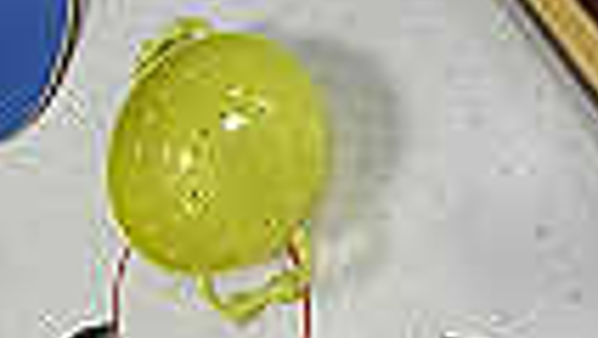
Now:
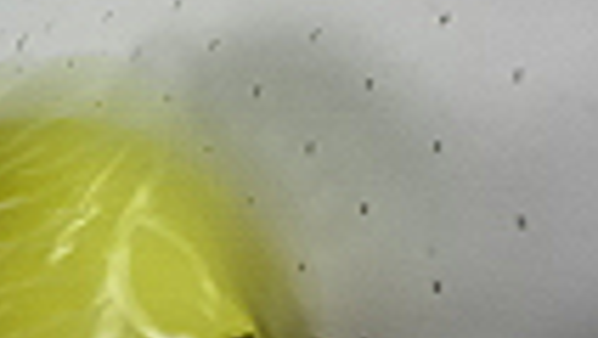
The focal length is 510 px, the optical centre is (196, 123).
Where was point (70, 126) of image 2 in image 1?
hidden
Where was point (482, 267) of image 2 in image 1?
[335, 181]
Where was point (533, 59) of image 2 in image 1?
[396, 93]
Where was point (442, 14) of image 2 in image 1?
[368, 57]
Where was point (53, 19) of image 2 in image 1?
out of view
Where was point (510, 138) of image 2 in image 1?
[371, 126]
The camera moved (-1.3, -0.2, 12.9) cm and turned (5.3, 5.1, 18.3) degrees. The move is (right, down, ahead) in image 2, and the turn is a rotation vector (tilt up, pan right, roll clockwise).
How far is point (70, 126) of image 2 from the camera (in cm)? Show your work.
Same point in image 1: hidden, so can't triangulate
Depth: about 19.5 cm
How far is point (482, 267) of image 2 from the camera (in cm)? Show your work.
Same point in image 1: (335, 181)
Lens distortion: small
Without the rotation = (335, 181) rotated by (-5.3, -5.1, -18.3) degrees = (308, 188)
Parallax in x = 308 - 482 = -174 px
Pixels from centre = 308 - 196 = 112 px
Depth = (focal length * move right - pixels from centre * move ahead) / parallax = (510 * (-1.3) - 112 * 12.9) / (-174) = (-663 - 1444.8) / (-174) = -2107.8 / (-174) = 12.1 cm
